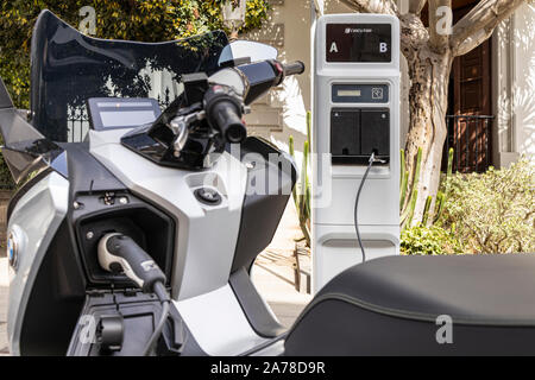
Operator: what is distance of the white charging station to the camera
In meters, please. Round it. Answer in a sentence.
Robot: The distance between the lens and the white charging station is 3.8 m.
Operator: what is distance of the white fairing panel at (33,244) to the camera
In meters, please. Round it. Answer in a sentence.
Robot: The distance between the lens and the white fairing panel at (33,244) is 2.0 m.
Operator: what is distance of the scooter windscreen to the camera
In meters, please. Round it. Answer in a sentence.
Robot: The distance between the lens and the scooter windscreen is 2.3 m.
